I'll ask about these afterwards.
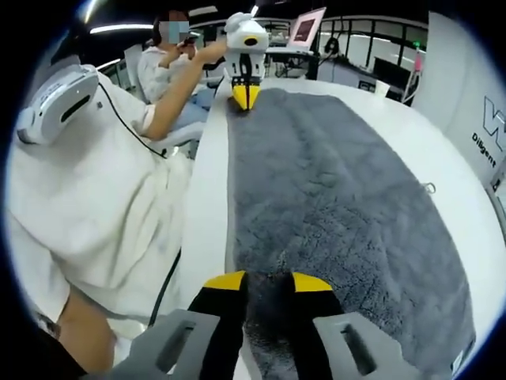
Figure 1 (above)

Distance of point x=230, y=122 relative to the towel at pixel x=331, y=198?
Around 9 inches, point to point.
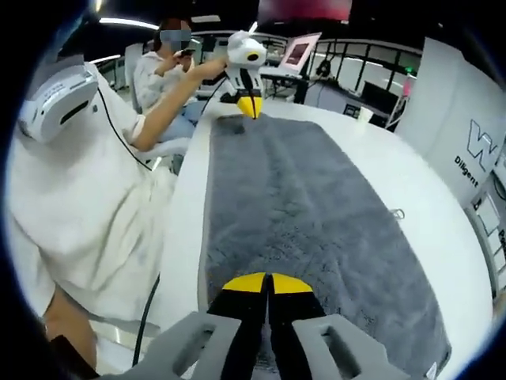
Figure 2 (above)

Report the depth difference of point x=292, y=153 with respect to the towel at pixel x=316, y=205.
4 inches, approximately.
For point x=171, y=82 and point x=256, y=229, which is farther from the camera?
Farther: point x=171, y=82
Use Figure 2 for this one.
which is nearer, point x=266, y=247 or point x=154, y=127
It looks like point x=266, y=247 is nearer.
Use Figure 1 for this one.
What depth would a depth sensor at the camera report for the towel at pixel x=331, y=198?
It's about 7 inches away.
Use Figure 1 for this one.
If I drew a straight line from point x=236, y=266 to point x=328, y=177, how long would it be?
Looks like 6 inches.
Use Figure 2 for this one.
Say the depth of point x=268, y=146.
Estimated at 13 inches.
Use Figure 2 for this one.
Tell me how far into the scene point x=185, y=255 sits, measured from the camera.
Somewhere near 6 inches.
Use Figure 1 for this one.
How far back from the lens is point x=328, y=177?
Depth: 8 inches.
